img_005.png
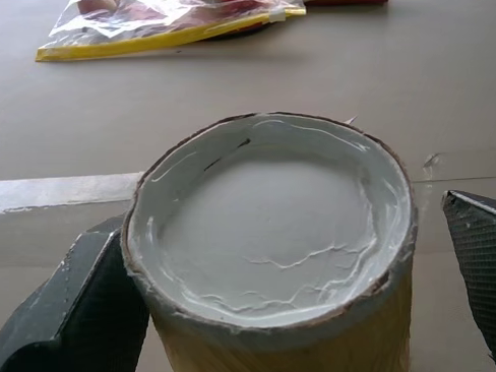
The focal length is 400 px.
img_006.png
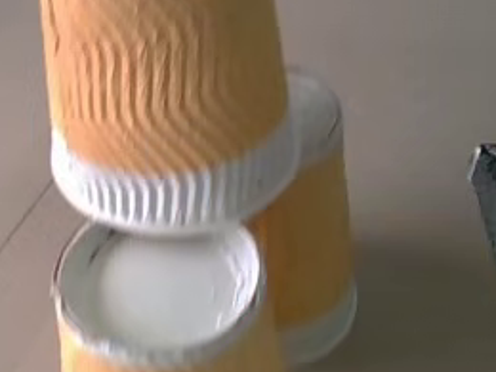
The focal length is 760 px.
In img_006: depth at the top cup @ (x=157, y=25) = 0.16 metres
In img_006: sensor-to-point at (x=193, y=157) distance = 0.17 metres
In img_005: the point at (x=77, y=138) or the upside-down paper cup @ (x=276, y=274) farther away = the point at (x=77, y=138)
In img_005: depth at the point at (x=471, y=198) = 0.09 metres
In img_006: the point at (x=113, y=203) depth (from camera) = 0.18 metres
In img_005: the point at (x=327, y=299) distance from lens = 0.06 metres
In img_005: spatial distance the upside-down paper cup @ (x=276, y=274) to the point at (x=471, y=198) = 0.05 metres
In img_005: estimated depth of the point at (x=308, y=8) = 0.35 metres
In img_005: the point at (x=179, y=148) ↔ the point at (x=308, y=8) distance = 0.31 metres
